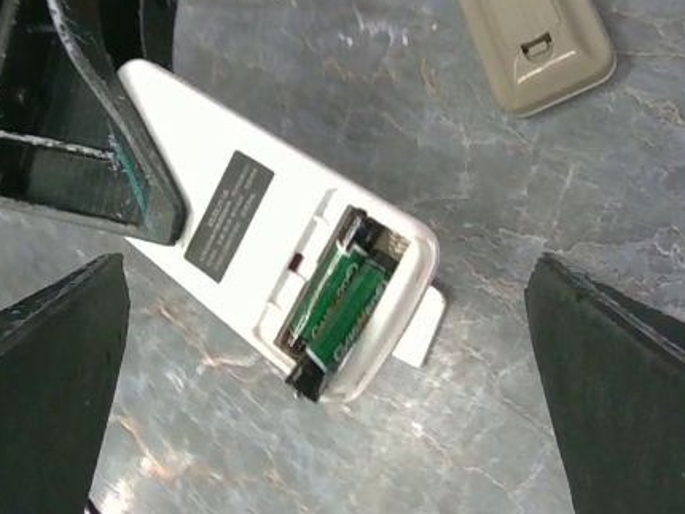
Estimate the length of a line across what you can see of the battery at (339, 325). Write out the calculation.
True size ≈ 4.2 cm
Edge pixels: (297, 390), (387, 255)
Size in the image = √((387 - 297)² + (390 - 255)²) = 162 px
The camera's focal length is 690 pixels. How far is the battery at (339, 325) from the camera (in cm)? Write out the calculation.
Depth = focal length · true size / size in the image = 690 · 4.2 / 162 = 17.9 cm
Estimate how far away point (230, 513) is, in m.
0.329
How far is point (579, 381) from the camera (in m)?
0.117
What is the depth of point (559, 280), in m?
0.128
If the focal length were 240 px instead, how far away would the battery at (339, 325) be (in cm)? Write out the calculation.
Depth = focal length · true size / size in the image = 240 · 4.2 / 162 = 6.2 cm
